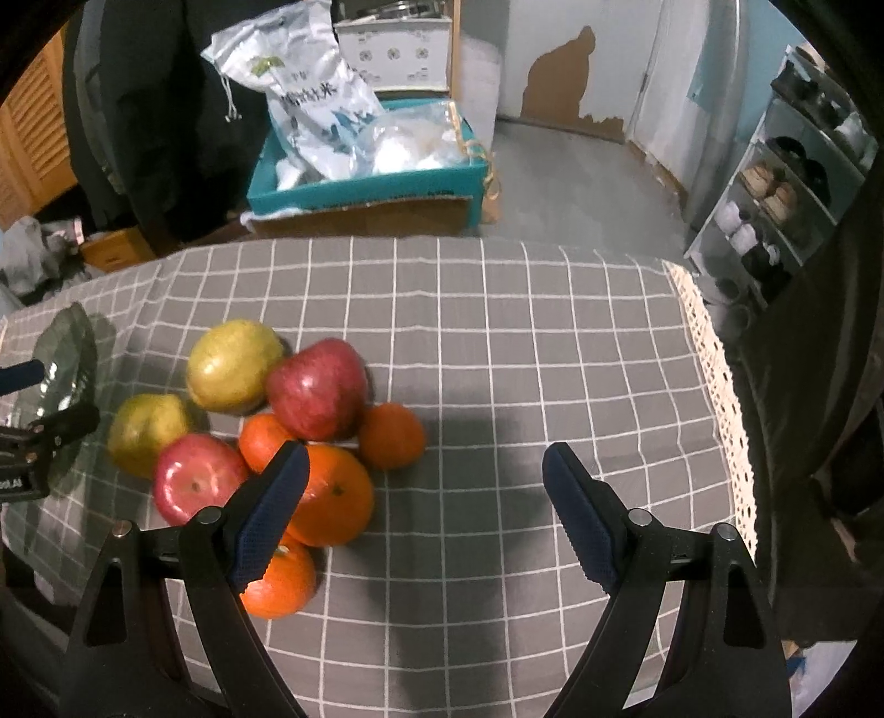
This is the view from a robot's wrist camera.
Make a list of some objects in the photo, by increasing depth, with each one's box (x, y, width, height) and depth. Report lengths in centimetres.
1. orange: [240, 535, 77, 85]; 15.4 cm
2. red apple: [153, 434, 96, 92]; 16.6 cm
3. orange: [287, 445, 87, 102]; 17.5 cm
4. red apple: [266, 338, 103, 103]; 19.5 cm
5. orange: [238, 414, 56, 59]; 20.2 cm
6. orange: [358, 403, 68, 66]; 21.2 cm
7. white plastic bag: [351, 101, 117, 76]; 43.1 cm
8. teal storage box: [247, 99, 242, 128]; 43.8 cm

